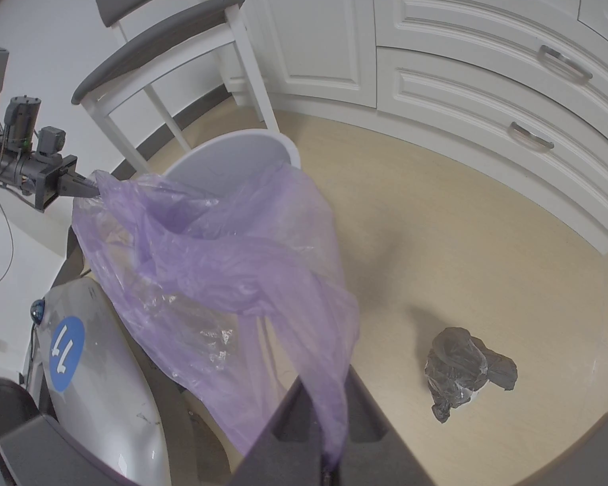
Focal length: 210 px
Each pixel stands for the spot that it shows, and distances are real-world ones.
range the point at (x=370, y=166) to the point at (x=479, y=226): 307 mm
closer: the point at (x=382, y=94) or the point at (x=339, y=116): the point at (x=382, y=94)
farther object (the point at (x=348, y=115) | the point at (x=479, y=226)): the point at (x=348, y=115)
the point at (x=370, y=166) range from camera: 514 mm
